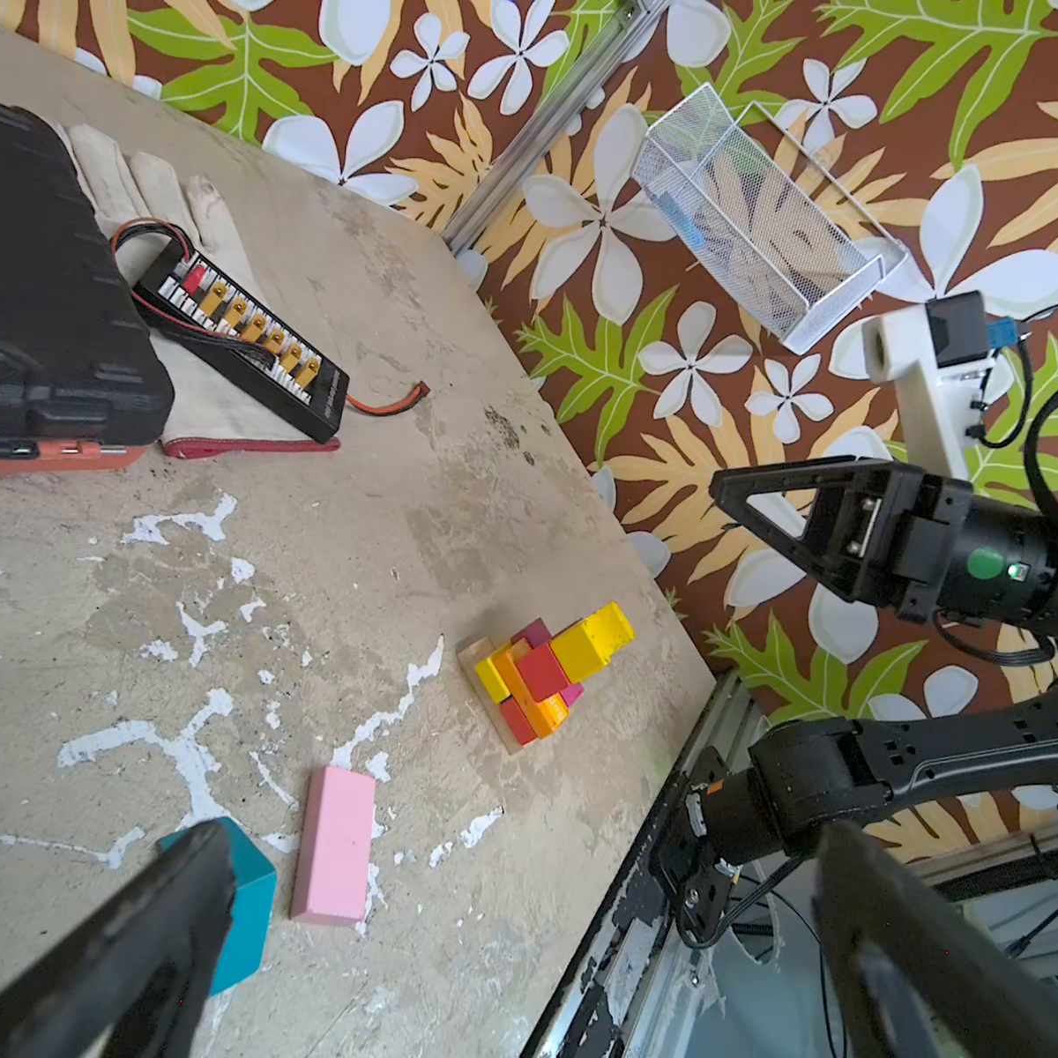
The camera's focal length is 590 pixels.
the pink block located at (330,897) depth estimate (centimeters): 26.1
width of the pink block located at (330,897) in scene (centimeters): 3.1
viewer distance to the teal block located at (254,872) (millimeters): 234
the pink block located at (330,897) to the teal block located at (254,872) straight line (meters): 0.043
